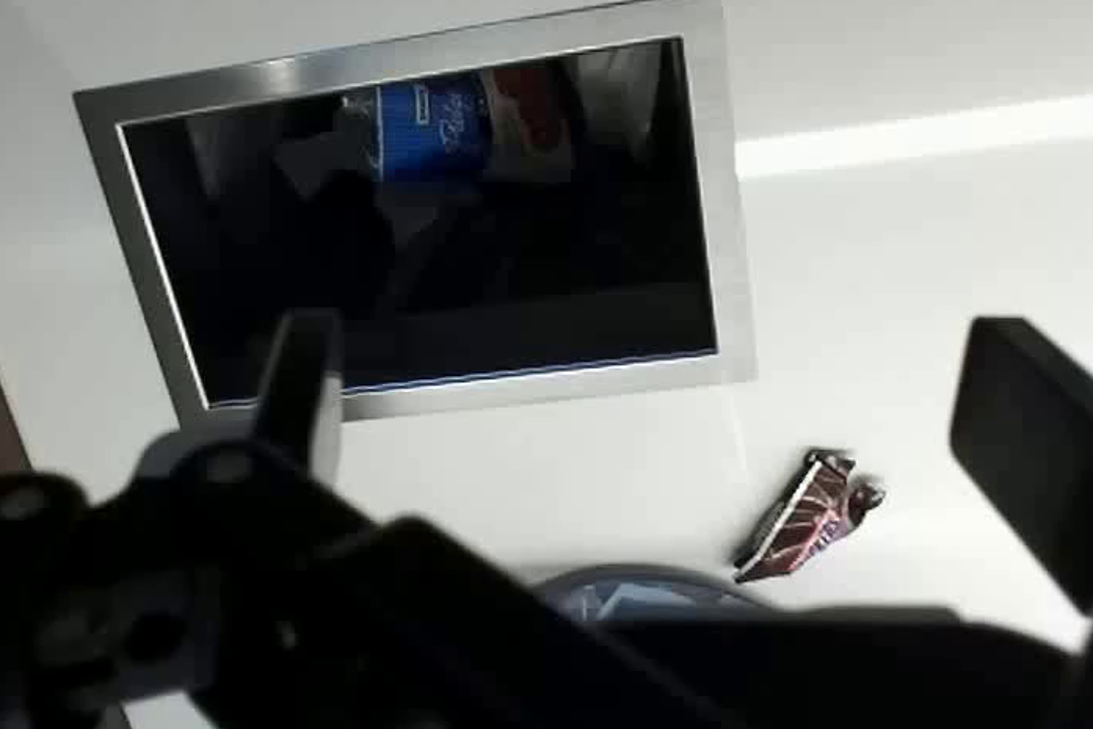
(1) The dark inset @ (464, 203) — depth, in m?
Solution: 0.526 metres
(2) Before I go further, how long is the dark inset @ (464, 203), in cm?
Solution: 25.4 centimetres
